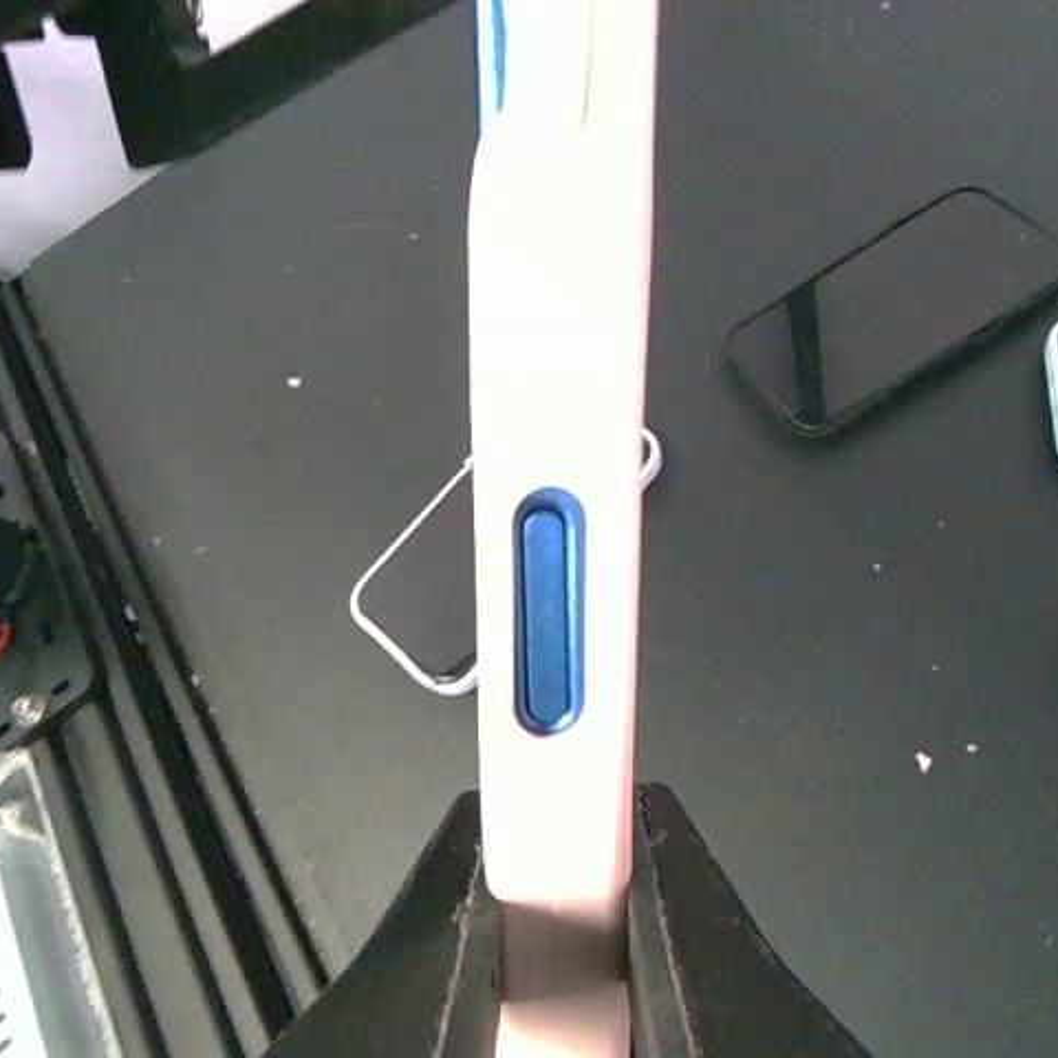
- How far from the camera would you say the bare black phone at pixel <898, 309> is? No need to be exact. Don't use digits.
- thirty-nine centimetres
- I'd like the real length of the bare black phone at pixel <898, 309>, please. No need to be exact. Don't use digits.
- fifteen centimetres
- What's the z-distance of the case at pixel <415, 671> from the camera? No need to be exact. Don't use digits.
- thirty-seven centimetres
